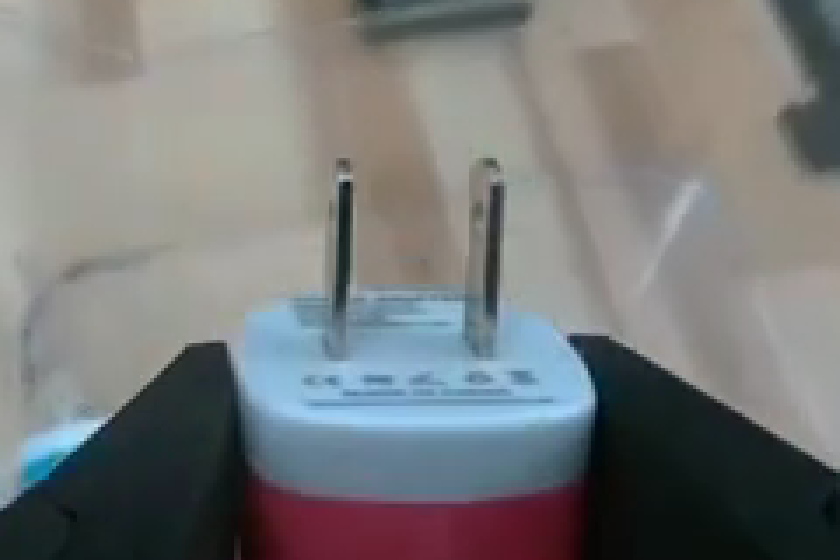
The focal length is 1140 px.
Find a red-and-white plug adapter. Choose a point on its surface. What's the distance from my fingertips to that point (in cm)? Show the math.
Where the fingertips would meet: pixel (414, 393), depth ≈ 11.0 cm
Red-and-white plug adapter: pixel (411, 554), depth ≈ 8.8 cm
Ahead = object depth - fingertip depth = 8.8 - 11.0 = -2.2 cm
Right of the fingertips ≈ -0.2 cm
Down from the fingertips ≈ 0.9 cm
Total distance = √(ahead² + right² + down²) = √((-2.2)² + (-0.2)² + 0.9²) = 2.4 cm
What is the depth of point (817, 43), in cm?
41.5
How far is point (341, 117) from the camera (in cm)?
39.4
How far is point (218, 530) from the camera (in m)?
0.083
